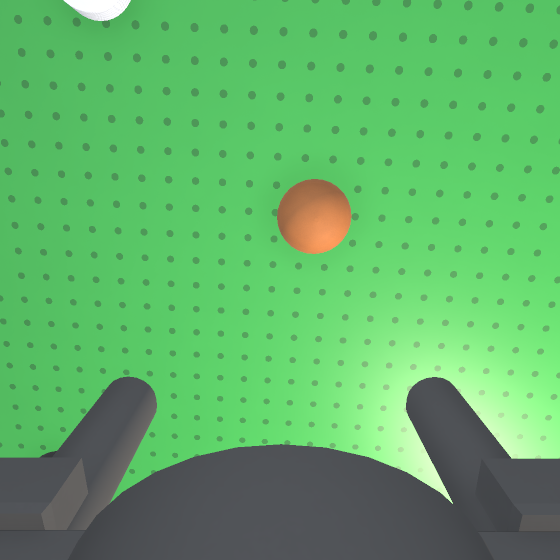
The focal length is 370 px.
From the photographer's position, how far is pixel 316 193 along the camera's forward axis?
32.0cm

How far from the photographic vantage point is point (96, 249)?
400 mm

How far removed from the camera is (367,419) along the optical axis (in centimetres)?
44.3

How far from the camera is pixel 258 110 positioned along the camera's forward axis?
362mm

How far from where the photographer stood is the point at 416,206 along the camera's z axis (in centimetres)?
38.1

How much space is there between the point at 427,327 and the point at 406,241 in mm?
100

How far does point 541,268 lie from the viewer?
1.290 ft

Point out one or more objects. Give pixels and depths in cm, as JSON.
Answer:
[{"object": "ball", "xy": [314, 216], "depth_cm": 31.7}]

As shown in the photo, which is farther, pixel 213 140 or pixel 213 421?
pixel 213 421

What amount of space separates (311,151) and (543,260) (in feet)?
0.88

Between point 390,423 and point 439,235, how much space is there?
22.6 cm

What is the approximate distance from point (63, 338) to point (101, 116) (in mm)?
245

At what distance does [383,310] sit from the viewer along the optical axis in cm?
40.9

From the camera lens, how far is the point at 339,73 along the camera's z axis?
35.2 cm

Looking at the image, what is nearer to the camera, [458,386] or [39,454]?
[458,386]

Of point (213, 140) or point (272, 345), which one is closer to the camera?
point (213, 140)

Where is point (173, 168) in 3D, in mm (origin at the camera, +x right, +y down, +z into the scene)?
(-107, -112, 377)

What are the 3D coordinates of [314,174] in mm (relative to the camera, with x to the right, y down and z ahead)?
(35, -106, 375)
